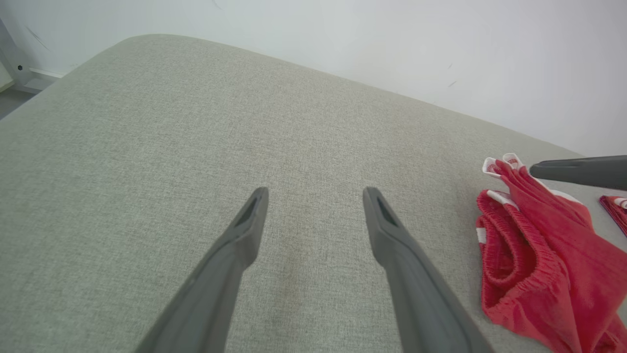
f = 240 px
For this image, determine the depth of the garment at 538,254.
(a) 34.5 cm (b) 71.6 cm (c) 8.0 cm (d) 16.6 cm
d

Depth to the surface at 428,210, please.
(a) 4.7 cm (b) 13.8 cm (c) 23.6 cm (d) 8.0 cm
c

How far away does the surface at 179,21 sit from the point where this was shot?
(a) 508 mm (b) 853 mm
a

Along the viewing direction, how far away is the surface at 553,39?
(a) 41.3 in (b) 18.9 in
b

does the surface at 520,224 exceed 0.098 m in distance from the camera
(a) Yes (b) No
a

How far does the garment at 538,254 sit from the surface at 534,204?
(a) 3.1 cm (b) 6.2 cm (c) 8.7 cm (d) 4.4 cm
d

